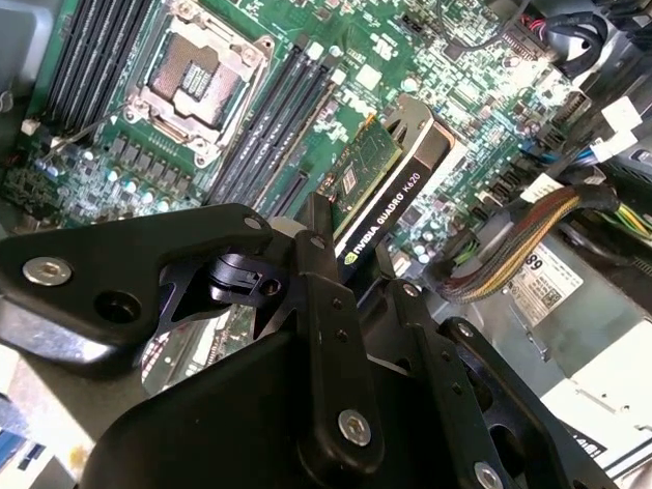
point (526, 409) depth value - 9.4 cm
point (502, 93) camera range - 27.6 cm
depth difference (point (387, 93) farther than point (87, 269)) - 21.0 cm
point (109, 77) depth - 27.1 cm
farther from viewpoint point (566, 340) vs point (429, 225) - Point (429, 225)
